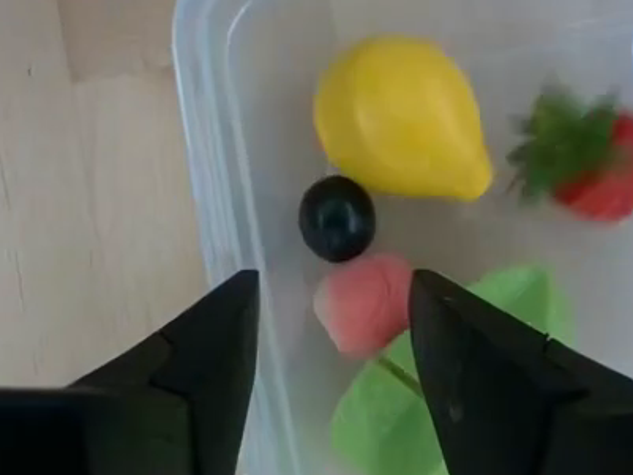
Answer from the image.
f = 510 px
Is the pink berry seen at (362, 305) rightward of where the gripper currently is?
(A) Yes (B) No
A
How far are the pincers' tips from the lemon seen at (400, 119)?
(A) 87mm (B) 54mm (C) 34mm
B
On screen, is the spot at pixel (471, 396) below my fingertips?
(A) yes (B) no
A
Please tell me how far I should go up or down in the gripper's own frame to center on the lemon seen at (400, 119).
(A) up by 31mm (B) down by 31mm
A
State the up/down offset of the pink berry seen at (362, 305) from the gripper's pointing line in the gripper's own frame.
down by 19mm
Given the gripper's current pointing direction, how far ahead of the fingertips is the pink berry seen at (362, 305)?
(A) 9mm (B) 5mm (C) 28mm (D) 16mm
C
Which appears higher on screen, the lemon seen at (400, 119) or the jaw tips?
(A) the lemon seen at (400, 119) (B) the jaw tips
A
